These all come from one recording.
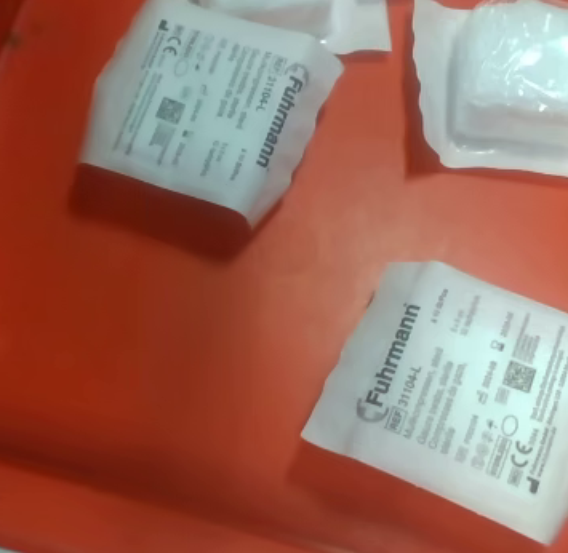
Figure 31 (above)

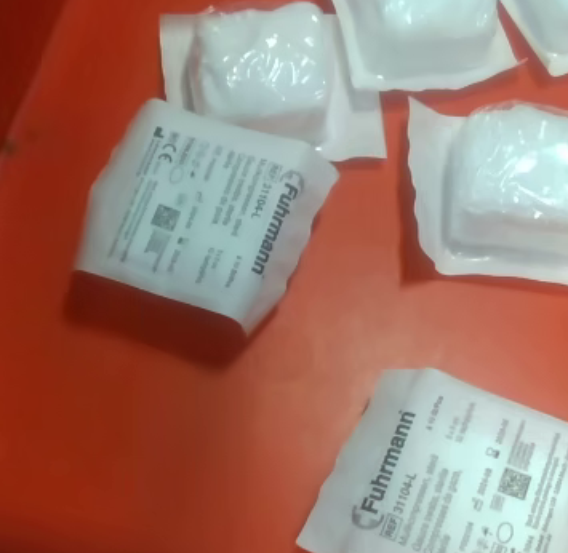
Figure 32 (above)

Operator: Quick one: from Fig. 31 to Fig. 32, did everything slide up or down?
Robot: down
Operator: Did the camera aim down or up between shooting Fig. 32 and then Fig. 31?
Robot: down
